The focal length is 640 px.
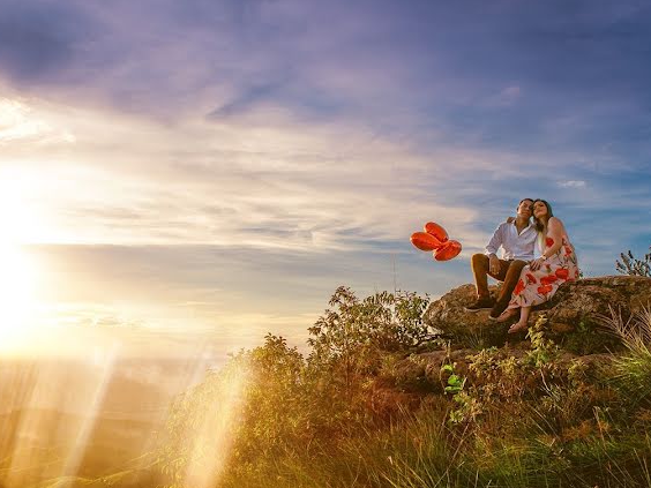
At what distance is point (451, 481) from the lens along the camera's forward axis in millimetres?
6498

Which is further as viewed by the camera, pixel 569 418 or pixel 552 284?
pixel 552 284

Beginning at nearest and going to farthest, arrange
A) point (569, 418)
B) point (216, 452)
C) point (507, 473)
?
point (507, 473) → point (569, 418) → point (216, 452)

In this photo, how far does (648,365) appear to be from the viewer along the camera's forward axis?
8.02m

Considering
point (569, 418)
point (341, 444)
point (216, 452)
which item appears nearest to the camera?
point (569, 418)

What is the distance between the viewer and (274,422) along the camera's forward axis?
418 inches

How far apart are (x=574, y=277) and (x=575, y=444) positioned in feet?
22.6

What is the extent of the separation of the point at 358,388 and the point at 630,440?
5529 mm

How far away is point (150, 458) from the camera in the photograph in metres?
12.5

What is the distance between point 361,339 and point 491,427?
18.1ft

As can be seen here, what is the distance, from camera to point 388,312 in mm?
13587

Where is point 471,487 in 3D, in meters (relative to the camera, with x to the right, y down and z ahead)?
(1.50, 2.50, 6.41)

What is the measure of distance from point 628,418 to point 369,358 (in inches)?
228

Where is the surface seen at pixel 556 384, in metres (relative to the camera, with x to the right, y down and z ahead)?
(3.24, 1.98, 8.67)

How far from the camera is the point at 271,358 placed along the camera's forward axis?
1218 centimetres

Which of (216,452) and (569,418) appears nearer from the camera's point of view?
(569,418)

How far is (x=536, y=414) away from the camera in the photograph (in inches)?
313

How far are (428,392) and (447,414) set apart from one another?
1522mm

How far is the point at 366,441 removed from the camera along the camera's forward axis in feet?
29.2

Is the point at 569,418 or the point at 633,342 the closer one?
the point at 569,418

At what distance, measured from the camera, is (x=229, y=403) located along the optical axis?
1199 centimetres

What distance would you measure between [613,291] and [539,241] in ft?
5.95

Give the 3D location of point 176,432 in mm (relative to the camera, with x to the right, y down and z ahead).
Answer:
(-2885, 3674, 12615)
